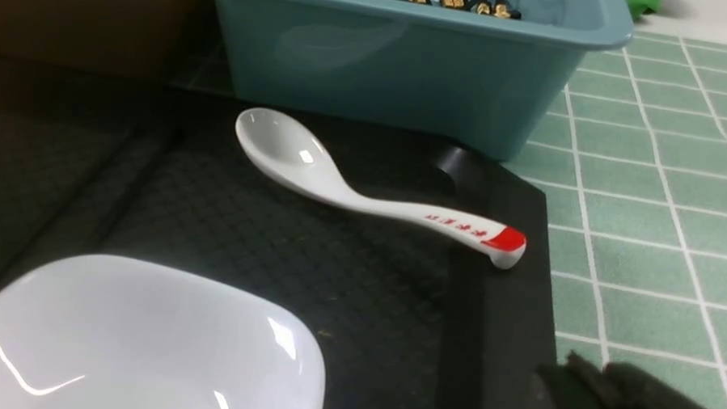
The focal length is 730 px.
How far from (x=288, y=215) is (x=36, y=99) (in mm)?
177

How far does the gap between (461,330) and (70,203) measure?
0.642 ft

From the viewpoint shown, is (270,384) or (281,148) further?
(281,148)

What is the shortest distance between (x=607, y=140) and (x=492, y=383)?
24.0cm

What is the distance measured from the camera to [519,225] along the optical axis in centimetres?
33.4

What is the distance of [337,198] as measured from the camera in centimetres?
35.9

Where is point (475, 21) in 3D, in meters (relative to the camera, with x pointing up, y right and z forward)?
(0.086, 0.053, 0.352)

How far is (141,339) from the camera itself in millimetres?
267

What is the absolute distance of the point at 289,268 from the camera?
0.328m

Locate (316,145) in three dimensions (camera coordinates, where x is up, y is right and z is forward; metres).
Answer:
(0.032, -0.025, 0.389)

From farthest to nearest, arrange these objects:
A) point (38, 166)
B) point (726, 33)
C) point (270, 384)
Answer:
point (726, 33), point (38, 166), point (270, 384)

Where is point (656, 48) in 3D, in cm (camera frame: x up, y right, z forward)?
(11.6, 21.6, 56.4)

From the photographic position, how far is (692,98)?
505mm

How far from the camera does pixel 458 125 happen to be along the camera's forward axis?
41.2 cm

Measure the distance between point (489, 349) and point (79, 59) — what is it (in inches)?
11.97

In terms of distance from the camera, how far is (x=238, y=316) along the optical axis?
0.264 meters

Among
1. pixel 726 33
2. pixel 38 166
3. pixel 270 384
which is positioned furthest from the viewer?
pixel 726 33

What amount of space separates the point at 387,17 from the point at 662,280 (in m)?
0.180

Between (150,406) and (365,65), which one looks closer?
(150,406)

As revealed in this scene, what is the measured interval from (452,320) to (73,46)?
275mm

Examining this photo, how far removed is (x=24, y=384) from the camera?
0.246 m

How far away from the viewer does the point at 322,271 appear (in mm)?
329

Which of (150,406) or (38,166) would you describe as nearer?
(150,406)
